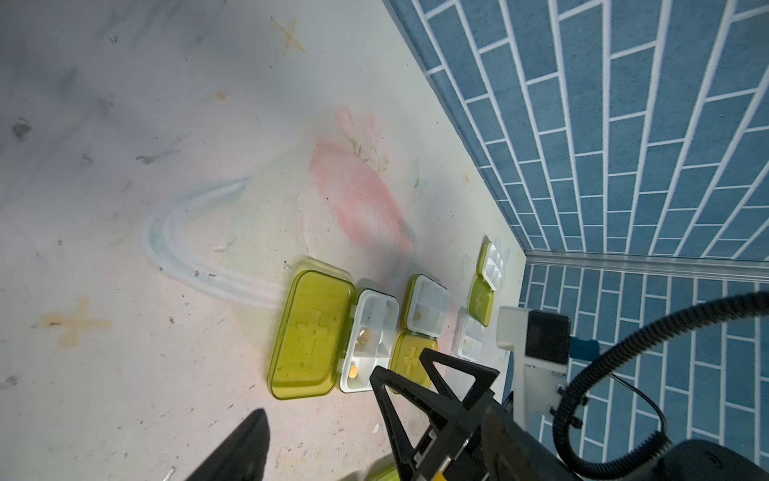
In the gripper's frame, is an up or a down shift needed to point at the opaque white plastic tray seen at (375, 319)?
down
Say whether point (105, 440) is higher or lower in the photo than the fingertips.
lower
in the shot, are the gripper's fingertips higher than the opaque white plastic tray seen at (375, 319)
no
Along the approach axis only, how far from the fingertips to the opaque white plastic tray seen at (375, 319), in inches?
6.3
